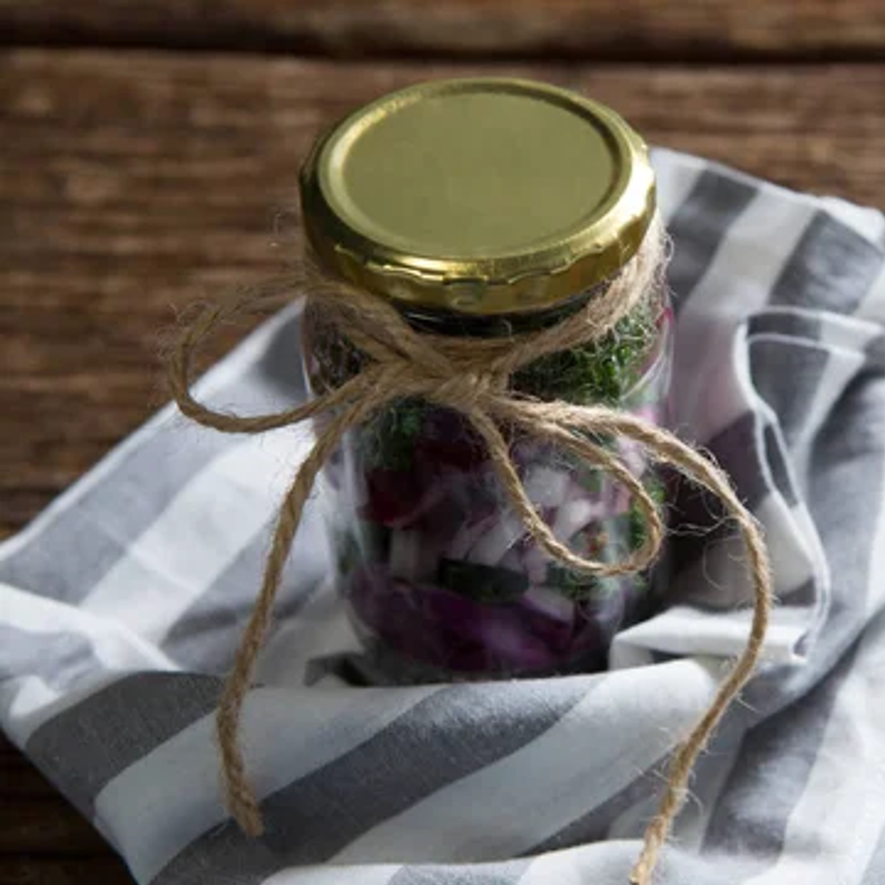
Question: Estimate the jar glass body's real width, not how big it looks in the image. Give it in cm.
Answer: 7.9 centimeters

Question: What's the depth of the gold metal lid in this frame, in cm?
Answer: 51.7 centimeters

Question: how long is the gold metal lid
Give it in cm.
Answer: 6.5 centimeters

